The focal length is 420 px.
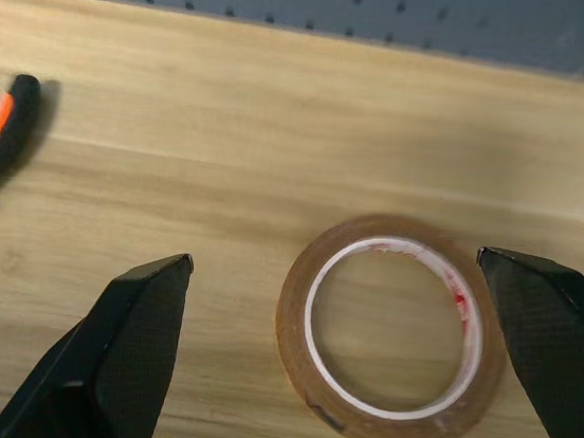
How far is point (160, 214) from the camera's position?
0.197 m

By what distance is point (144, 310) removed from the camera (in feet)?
0.251

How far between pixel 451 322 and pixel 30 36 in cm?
26.4

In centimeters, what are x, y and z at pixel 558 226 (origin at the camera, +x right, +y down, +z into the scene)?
(13.8, 0.4, 21.2)

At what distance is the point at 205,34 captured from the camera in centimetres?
24.2

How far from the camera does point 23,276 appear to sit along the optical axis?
180 millimetres

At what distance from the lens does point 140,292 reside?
0.076 m

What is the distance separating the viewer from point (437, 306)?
0.607ft

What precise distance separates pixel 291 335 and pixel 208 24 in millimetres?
184

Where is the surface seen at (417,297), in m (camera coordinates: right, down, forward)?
(0.057, 0.036, 0.186)

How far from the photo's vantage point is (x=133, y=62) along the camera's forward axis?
9.06 inches

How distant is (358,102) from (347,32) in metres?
0.047

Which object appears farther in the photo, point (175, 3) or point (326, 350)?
point (175, 3)

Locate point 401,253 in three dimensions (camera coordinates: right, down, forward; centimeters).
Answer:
(5.1, 1.6, 19.4)

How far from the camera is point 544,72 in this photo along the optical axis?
256 millimetres

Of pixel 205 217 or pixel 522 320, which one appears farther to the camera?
pixel 205 217

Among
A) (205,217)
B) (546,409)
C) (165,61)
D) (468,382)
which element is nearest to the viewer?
(546,409)

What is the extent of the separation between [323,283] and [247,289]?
3.4cm

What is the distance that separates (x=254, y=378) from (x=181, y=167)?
106mm

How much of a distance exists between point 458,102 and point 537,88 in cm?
5.6

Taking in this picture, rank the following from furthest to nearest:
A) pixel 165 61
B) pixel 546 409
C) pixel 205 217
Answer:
pixel 165 61 → pixel 205 217 → pixel 546 409

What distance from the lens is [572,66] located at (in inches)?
9.84

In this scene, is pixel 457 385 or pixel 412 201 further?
pixel 412 201
